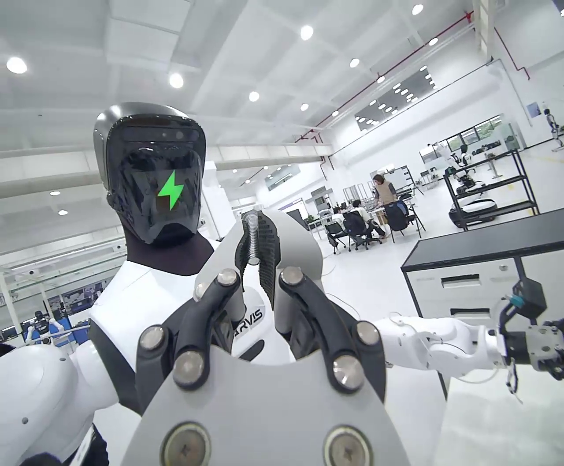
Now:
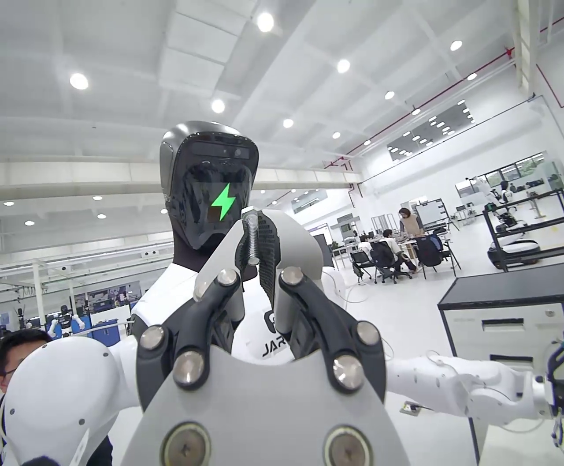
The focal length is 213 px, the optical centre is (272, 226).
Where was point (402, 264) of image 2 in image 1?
[373, 230]
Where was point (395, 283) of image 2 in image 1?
[367, 249]
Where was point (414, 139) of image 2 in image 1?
[380, 108]
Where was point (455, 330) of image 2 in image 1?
[418, 289]
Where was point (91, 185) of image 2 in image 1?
[46, 179]
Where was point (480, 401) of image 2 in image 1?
[438, 356]
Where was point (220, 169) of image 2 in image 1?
[165, 155]
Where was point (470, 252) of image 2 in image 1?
[434, 214]
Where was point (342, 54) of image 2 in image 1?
[305, 19]
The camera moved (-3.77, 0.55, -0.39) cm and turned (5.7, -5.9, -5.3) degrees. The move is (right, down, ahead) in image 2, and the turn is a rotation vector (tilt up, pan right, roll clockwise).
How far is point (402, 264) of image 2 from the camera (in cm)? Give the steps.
Same point in image 1: (373, 230)
Lens distortion: too large to triangulate
Depth by eye ≈ 346.5 cm
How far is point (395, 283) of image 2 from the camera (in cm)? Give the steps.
Same point in image 1: (367, 249)
Lens distortion: small
Without the rotation = (367, 249) rotated by (-5.7, 5.9, 5.3) degrees = (393, 283)
Disparity in x = 393 - 395 = -2 px, too small to triangulate
Depth by eye ≈ 347.8 cm
